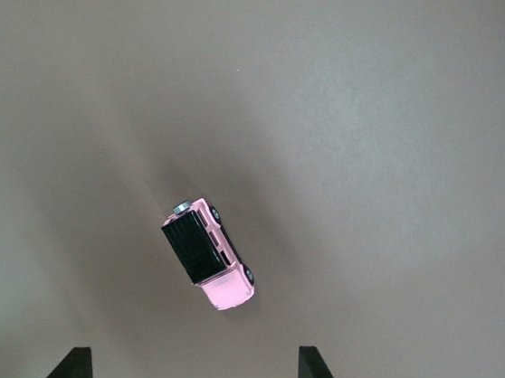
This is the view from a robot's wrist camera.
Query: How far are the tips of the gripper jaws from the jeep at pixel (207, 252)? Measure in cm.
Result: 19.6 centimeters.
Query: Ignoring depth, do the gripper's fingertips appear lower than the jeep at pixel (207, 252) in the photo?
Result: Yes.
